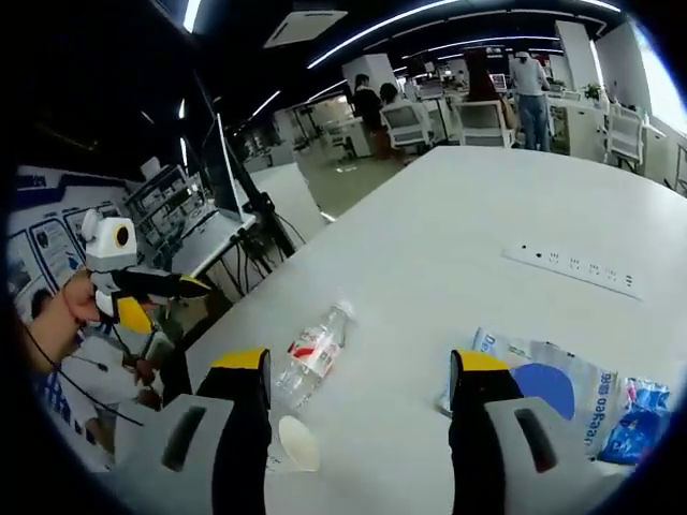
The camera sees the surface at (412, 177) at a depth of 70 centimetres.
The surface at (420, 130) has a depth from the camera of 233 centimetres.
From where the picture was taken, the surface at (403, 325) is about 30 centimetres away.
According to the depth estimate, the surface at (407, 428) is 19 centimetres from the camera.
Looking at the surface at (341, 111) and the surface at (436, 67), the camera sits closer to the surface at (436, 67).
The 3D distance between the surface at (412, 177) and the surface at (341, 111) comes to 510 centimetres.
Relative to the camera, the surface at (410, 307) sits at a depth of 32 centimetres.
